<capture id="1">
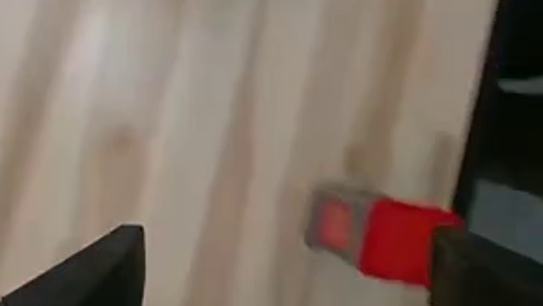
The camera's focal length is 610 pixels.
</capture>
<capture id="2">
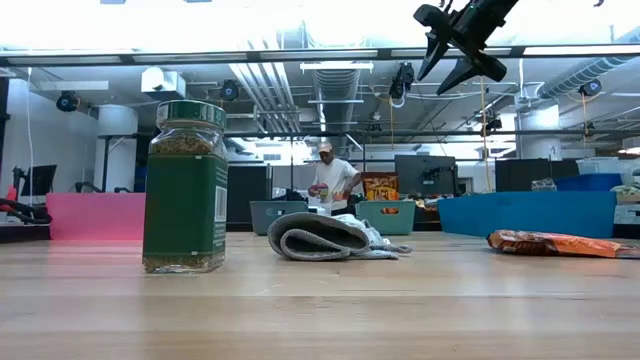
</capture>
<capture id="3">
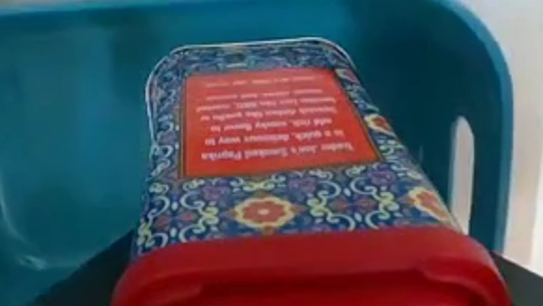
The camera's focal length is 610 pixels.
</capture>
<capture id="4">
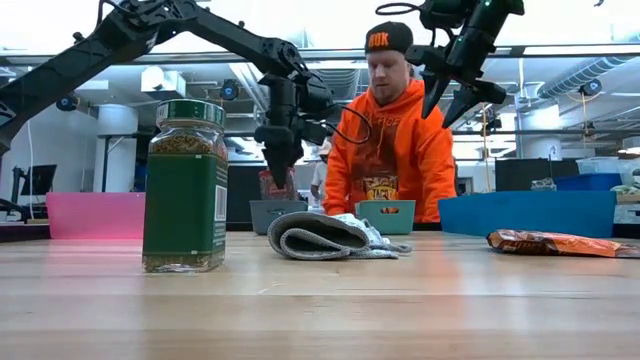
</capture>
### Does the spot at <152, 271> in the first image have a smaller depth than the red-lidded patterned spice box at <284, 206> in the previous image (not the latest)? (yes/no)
no

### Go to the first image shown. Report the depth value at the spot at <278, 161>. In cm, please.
40.9

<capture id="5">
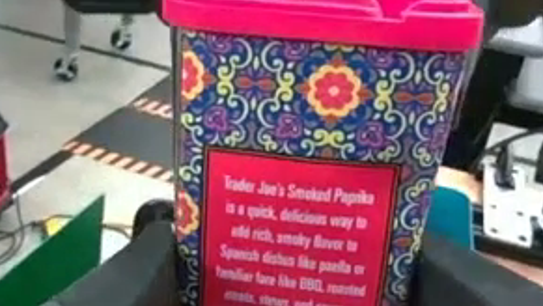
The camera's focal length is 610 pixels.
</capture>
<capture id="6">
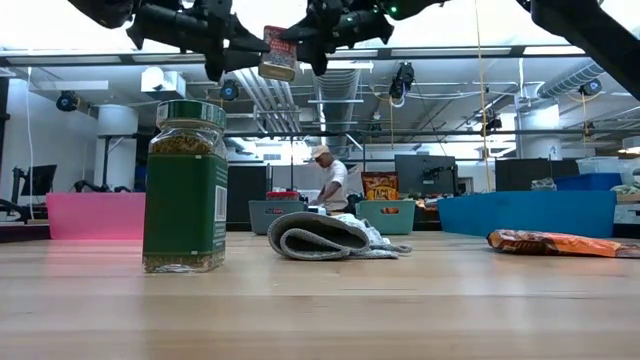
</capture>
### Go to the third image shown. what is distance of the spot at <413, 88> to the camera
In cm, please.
17.1

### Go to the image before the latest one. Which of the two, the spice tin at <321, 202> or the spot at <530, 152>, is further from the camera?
spot at <530, 152>

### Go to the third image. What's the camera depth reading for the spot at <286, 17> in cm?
15.0

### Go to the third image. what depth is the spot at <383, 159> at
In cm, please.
8.7

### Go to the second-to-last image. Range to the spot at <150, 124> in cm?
274.9

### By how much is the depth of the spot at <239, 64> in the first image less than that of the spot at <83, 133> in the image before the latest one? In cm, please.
218.3

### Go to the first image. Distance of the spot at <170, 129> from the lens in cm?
37.8

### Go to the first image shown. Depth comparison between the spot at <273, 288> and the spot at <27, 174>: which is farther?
spot at <273, 288>

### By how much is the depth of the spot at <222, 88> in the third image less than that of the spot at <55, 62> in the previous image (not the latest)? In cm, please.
301.1

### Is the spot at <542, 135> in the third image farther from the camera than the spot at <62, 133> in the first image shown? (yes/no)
no

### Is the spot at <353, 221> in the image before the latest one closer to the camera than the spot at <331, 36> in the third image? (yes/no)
yes

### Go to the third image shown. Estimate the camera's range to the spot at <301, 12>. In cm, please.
14.7

